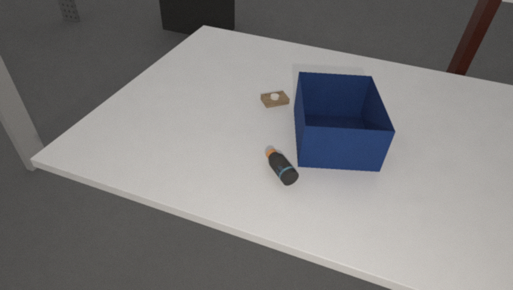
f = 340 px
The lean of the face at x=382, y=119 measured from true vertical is 0 degrees.
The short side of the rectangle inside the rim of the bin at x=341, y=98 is 21.2 cm.
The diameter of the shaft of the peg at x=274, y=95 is 2.7 cm.
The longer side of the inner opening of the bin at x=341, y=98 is 26.2 cm.
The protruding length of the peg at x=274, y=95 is 1.0 cm.
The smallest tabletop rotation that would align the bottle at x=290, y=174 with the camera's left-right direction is 63 degrees.
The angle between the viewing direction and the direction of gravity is 49 degrees.
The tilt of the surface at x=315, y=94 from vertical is 0 degrees.
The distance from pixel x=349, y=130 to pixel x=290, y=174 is 17.6 cm.
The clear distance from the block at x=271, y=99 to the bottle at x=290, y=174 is 23.3 cm.
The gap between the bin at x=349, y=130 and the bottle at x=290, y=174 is 3.0 cm.
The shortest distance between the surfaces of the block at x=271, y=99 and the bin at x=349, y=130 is 3.1 cm.
